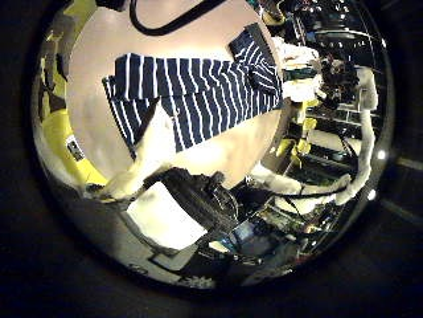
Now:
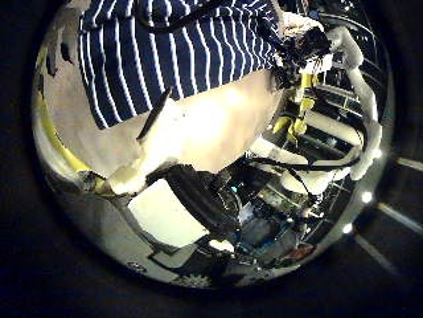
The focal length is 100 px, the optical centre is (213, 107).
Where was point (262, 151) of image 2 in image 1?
[260, 177]
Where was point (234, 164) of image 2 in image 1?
[235, 188]
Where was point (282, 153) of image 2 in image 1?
[277, 179]
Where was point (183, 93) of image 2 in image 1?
[198, 142]
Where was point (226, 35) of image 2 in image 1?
[228, 97]
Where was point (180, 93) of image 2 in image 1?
[196, 142]
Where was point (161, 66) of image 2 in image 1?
[185, 128]
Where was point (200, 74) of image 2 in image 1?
[209, 130]
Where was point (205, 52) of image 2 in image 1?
[213, 114]
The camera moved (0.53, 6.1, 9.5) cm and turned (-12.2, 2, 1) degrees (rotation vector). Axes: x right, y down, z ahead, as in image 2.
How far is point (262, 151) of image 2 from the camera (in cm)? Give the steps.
Match in image 1: (260, 177)
Lens distortion: too large to triangulate
Depth by eye ≈ 45.0 cm
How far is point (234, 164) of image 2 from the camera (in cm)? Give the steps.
Match in image 1: (235, 188)
Lens distortion: too large to triangulate
Depth by eye ≈ 49.2 cm
